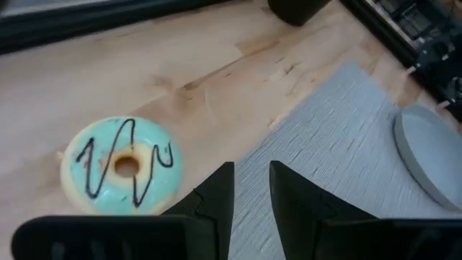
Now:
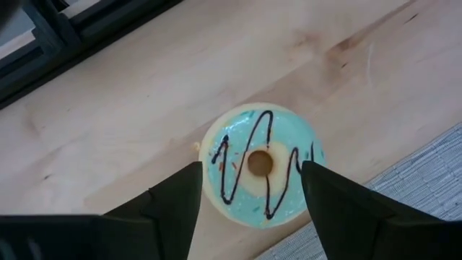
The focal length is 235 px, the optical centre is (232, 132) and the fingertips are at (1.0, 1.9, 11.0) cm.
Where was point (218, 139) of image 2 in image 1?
[83, 140]
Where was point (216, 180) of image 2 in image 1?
[80, 177]
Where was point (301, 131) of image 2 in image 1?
[160, 133]
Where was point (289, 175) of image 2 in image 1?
[153, 166]
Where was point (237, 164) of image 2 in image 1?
[103, 161]
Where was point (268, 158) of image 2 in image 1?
[134, 163]
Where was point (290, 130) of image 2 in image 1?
[150, 132]
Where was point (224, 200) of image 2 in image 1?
[90, 194]
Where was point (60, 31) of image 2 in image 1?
out of view
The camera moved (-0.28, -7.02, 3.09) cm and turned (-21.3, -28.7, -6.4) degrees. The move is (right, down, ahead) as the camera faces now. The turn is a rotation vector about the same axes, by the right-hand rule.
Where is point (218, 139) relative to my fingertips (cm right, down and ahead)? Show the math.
Same point in image 1: (83, 140)
Lens distortion: small
Corrected for the turn = (83, 140) rotated by (21.3, 28.7, 6.4) degrees = (218, 45)
Parallax in y = 45 - 139 = -94 px
Pixels from centre = 45 - 132 = -87 px
Depth = (focal length × move down - pixels from centre × move ahead) / parallax = (235 × (-7.02) - (-87) × 3.09) / (-94) = (-1649.7 - (-268.83)) / (-94) = -1380.87 / (-94) = 14.7 cm
Right of the camera = (x - centre x) × depth / focal length = (218 - 232) × 14.7 / 235 = -0.9 cm
Down from the camera = (y - centre y) × depth / focal length = (139 - 132) × 14.7 / 235 = 0.4 cm
Offset = (right, down, depth) - fingertips = (-0.9, 0.4, 14.7) - (1.0, 1.9, 11.0) = (-1.9, -1.5, 3.7) cm
Between the fingers? no
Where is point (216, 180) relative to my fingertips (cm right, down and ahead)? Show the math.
Same point in image 1: (80, 177)
Lens distortion: small
Corrected for the turn = (80, 177) rotated by (21.3, 28.7, 6.4) degrees = (216, 78)
Parallax in y = 78 - 180 = -102 px
Pixels from centre = 78 - 132 = -54 px
Depth = (focal length × move down - pixels from centre × move ahead) / parallax = (235 × (-7.02) - (-54) × 3.09) / (-102) = (-1649.7 - (-166.86)) / (-102) = -1482.84 / (-102) = 14.5 cm
Right of the camera = (x - centre x) × depth / focal length = (216 - 232) × 14.5 / 235 = -1.0 cm
Down from the camera = (y - centre y) × depth / focal length = (180 - 132) × 14.5 / 235 = 3.0 cm
Offset = (right, down, depth) - fingertips = (-1.0, 3.0, 14.5) - (1.0, 1.9, 11.0) = (-2.0, 1.1, 3.5) cm
Between the fingers? no
